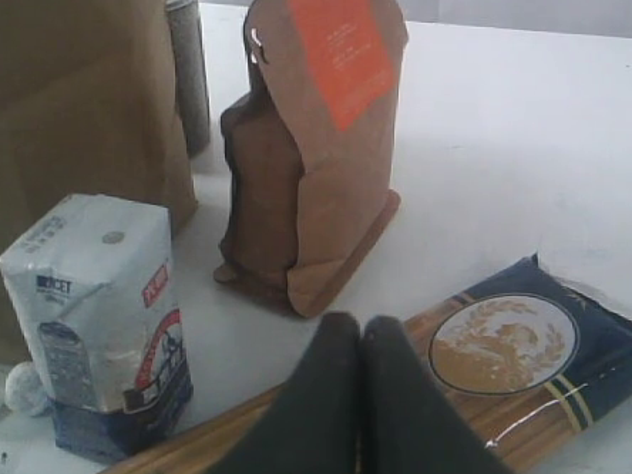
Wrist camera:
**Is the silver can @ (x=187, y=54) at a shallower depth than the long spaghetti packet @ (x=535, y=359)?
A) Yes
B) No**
B

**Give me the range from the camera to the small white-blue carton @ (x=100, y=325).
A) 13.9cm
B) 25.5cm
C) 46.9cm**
B

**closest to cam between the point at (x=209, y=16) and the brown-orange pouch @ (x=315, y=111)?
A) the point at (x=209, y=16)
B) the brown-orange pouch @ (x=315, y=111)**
B

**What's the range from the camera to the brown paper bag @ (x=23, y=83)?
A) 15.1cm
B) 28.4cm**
B

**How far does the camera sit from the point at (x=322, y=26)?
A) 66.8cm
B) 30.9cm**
B

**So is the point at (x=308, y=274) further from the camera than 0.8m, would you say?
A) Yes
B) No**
B

